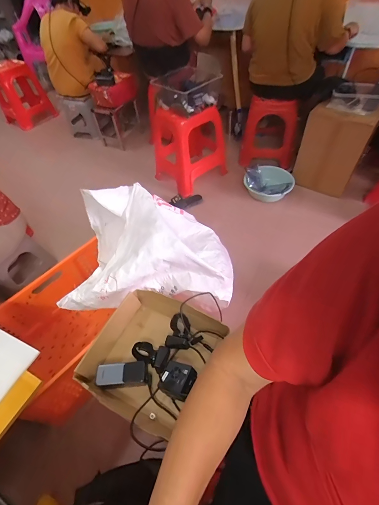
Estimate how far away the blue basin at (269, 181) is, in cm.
166.2
